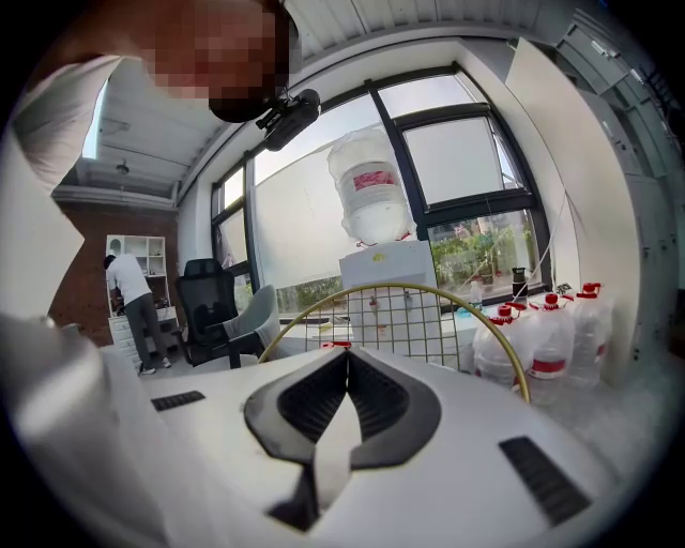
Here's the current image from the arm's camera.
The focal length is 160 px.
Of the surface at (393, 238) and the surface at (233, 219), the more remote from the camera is the surface at (233, 219).
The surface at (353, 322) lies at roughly forty-two centimetres from the camera.
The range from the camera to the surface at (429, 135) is ninety-four centimetres.
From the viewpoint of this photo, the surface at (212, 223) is one hundred ninety-six centimetres away.
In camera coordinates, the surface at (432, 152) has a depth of ninety-five centimetres.
